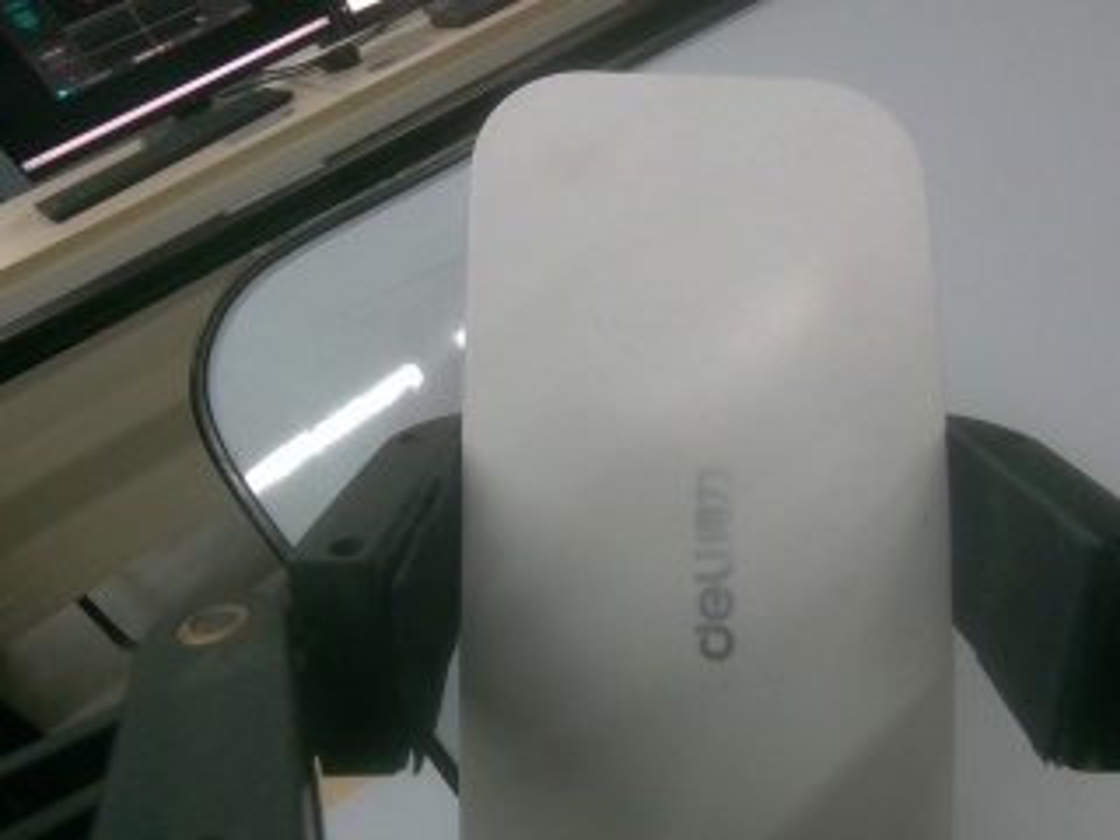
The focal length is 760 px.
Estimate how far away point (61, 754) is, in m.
0.062
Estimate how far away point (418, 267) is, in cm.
16.0
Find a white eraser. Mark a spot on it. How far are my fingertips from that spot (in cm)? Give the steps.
Where the fingertips would meet: at (695, 470), depth ≈ 11.4 cm
White eraser: at (705, 635), depth ≈ 8.9 cm
Ahead = object depth − fingertip depth = 8.9 − 11.4 = -2.5 cm
Right of the fingertips ≈ -0.1 cm
Down from the fingertips ≈ 1.8 cm
Distance = √(ahead² + right² + down²) = √((-2.5)² + (-0.1)² + 1.8²) = 3.1 cm
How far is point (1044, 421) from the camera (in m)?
0.197
